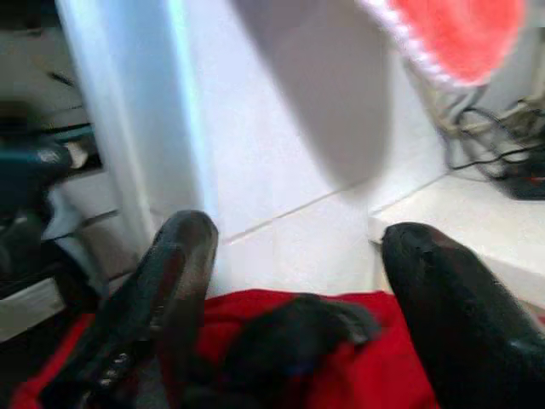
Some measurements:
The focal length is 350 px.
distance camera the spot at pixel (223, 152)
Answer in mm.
Roughly 273 mm from the viewpoint.
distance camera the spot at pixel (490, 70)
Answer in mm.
Roughly 205 mm from the viewpoint.
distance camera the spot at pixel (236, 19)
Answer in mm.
Roughly 249 mm from the viewpoint.
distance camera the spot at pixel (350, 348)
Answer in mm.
Roughly 183 mm from the viewpoint.
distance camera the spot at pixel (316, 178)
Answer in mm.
Roughly 351 mm from the viewpoint.
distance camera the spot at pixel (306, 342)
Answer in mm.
Roughly 177 mm from the viewpoint.
